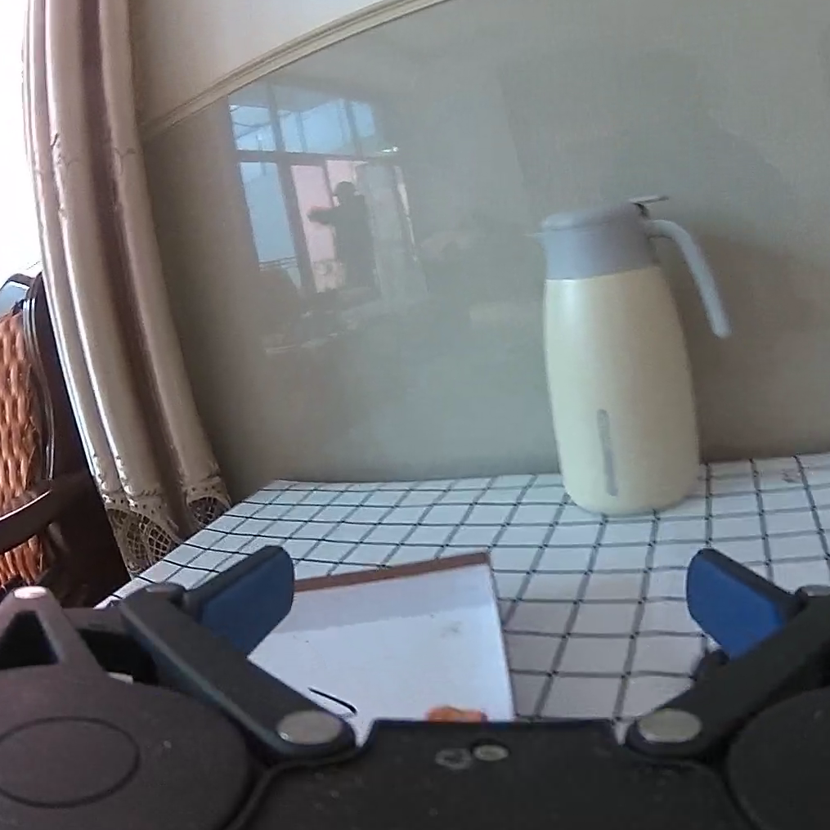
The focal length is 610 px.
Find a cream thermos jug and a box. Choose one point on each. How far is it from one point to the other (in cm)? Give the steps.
Cream thermos jug: pixel (618, 361), depth ≈ 50.2 cm
Box: pixel (410, 639), depth ≈ 41.4 cm
Difference in the image plane ≈ 26.4 cm
Depth difference = 50.2 - 41.4 = 8.8 cm
Straight-line distance = sqrt(difference in the image plane^2 + depth difference^2) = sqrt(26.4^2 + 8.8^2) = 27.8 cm
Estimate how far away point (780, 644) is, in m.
0.071
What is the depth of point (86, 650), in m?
0.063
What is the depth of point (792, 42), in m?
0.468
